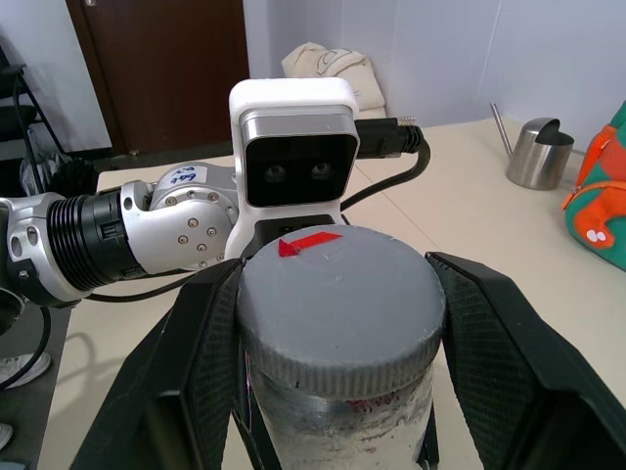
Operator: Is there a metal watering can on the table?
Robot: Yes, a small metal watering can stands on the table.
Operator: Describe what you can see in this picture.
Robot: Your black gripper fingers are around a container with a grey lid marked by a red arrow, with another robot arm, a metal watering can and a green and orange bag on or around a pale table behind it.
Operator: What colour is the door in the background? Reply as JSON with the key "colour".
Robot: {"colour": "brown"}
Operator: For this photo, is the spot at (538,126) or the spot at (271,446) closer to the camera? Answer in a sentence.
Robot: For the spot at (538,126) versus the spot at (271,446), closer to the camera is the spot at (271,446).
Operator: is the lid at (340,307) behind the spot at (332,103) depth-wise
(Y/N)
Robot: N
